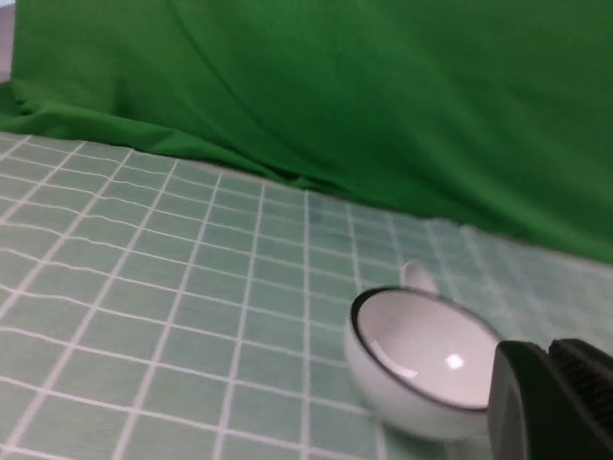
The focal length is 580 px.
Give the 3D distance separating the spot at (198, 381) and the spot at (212, 96).
Answer:
Around 36.1 cm
Give me the depth of the spot at (324, 314).
Answer:
Around 44.7 cm
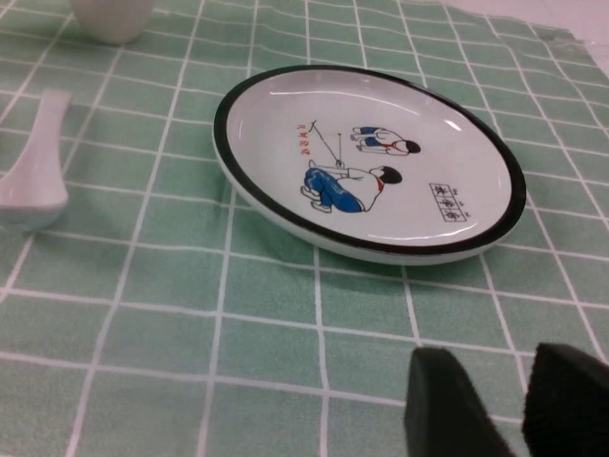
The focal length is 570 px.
Give the 3D distance separating the spot at (63, 423) and the spot at (209, 301).
Answer:
Around 8.3 cm
Give me the depth of the spot at (262, 171).
Answer:
Around 34.3 cm
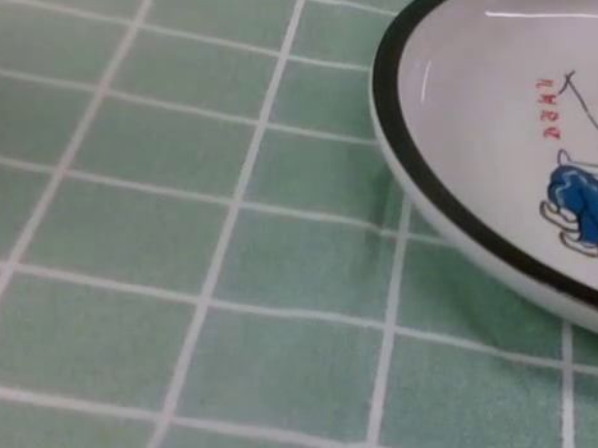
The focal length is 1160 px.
Give the 3D distance separating the spot at (574, 8) and the spot at (374, 39).
Answer:
Around 7.3 cm
Give me the depth of the spot at (578, 400).
Answer:
Around 28.9 cm
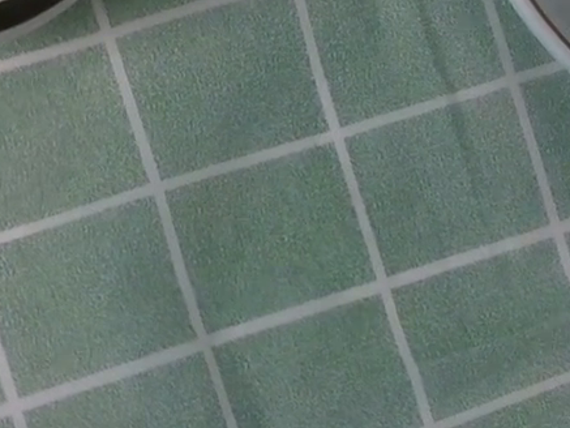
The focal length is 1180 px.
Give the 3D distance separating the spot at (208, 336) and the spot at (318, 380).
Answer:
Around 3.0 cm
Give me the depth of the spot at (428, 188).
Answer:
Around 30.0 cm
